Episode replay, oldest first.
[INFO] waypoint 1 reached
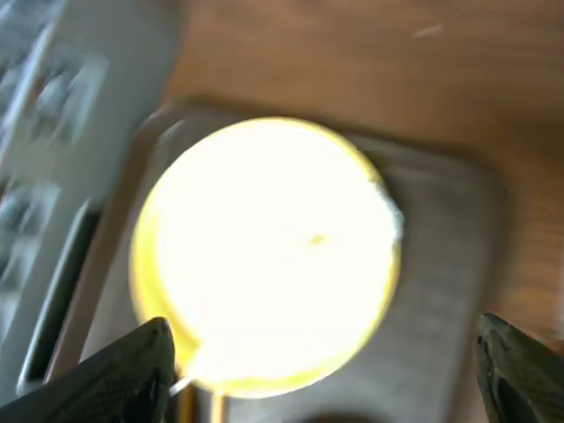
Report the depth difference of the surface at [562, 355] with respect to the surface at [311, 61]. approximately -3.5 inches
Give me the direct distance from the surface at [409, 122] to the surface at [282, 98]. approximately 4.0 inches
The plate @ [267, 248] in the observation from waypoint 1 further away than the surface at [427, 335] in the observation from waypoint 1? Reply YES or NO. YES
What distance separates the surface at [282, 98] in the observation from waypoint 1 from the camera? approximately 11.9 inches
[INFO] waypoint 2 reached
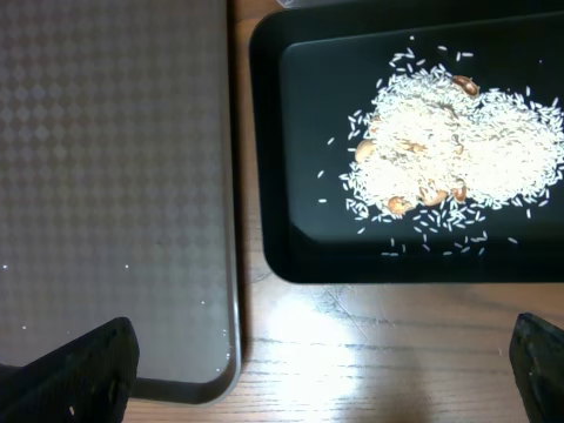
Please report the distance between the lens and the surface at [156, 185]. approximately 13.1 inches
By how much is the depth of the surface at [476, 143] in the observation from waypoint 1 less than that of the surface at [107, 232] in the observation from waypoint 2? 4.1 inches
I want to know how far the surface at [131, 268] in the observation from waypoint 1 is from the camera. approximately 12.7 inches
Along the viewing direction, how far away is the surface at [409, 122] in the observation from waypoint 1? approximately 10.5 inches
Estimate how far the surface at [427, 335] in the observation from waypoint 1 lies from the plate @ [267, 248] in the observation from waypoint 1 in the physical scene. approximately 4.9 inches
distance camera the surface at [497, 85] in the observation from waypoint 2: approximately 9.9 inches
